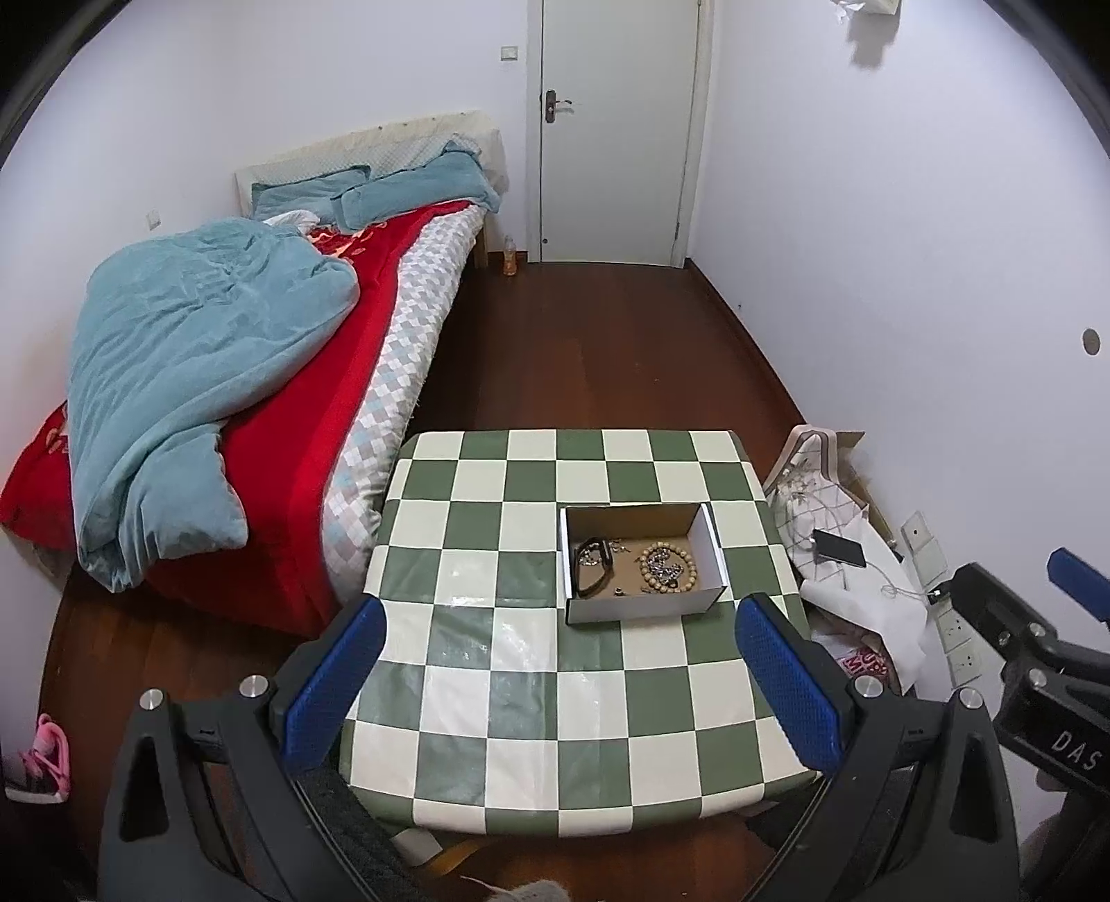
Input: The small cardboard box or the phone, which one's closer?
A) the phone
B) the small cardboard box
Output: B
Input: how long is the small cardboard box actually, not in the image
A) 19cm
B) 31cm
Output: A
